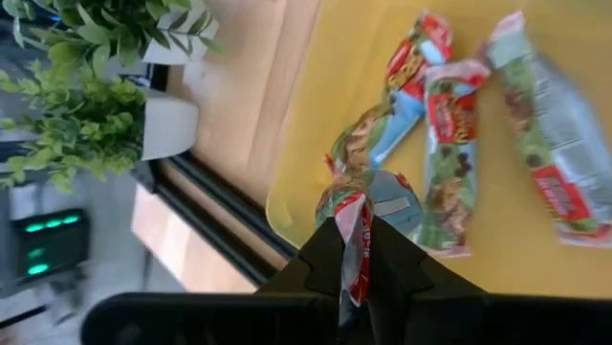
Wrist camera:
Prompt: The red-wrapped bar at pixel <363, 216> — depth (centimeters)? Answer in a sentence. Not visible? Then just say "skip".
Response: Its depth is about 9 cm.

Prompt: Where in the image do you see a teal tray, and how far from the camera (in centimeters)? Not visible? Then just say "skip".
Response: skip

